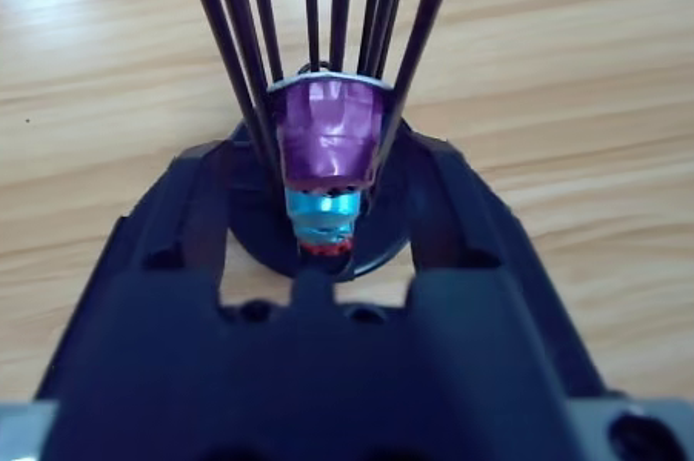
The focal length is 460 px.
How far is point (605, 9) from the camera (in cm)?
28.0
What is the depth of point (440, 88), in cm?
26.4
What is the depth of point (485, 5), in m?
0.282
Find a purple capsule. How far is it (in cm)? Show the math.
Location: (326, 112)
Edge pixels: (329, 72), (329, 189)
Apparent size = 189 - 72 = 117 px
Real size ≈ 2.8 cm
Depth = focal length · real size / apparent size = 460 · 2.8 / 117 = 11.0 cm
